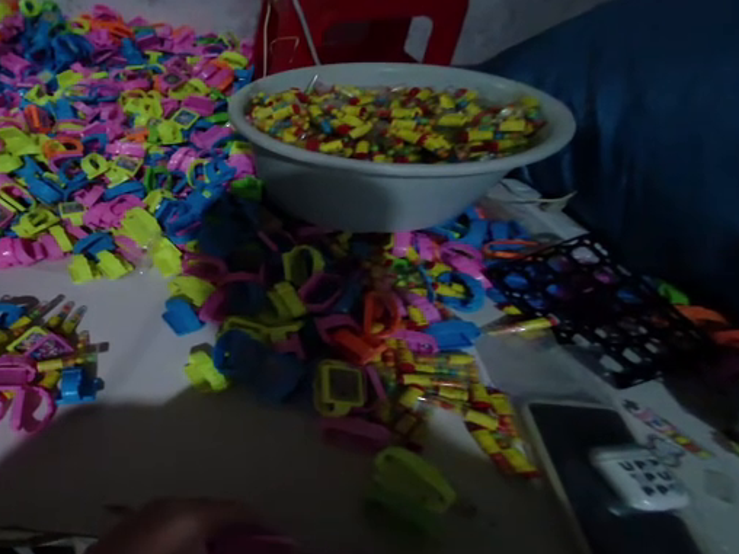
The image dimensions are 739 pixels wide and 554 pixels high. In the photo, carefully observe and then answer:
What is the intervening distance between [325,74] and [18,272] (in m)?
0.529

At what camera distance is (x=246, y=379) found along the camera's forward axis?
0.417m

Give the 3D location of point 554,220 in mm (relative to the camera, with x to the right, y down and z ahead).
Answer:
(217, -95, 731)

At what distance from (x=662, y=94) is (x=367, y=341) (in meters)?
0.464

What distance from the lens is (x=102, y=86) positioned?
73.2 centimetres

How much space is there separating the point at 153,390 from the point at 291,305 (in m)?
0.180

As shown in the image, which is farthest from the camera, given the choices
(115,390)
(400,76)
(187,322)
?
(400,76)

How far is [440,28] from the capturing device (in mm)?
780

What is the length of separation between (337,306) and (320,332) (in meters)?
0.037

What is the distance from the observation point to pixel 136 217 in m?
0.511

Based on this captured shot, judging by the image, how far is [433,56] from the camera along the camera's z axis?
801 millimetres

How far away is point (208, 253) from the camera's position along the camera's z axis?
1.769 ft

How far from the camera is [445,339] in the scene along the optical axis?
0.549 m

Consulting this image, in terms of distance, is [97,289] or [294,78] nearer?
[97,289]

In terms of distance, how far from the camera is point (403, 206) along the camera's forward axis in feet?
1.830

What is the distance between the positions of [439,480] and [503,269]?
0.305 meters

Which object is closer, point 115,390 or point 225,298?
point 115,390

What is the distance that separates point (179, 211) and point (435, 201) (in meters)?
0.301

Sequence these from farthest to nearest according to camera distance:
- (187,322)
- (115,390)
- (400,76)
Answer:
1. (400,76)
2. (187,322)
3. (115,390)

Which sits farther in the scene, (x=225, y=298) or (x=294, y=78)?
(x=294, y=78)

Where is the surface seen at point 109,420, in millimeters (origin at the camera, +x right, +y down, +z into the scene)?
(-233, 182, 375)

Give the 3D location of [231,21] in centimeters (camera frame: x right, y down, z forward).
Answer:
(-30.1, -77.9, 103.6)

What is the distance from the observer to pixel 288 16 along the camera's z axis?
69.0cm
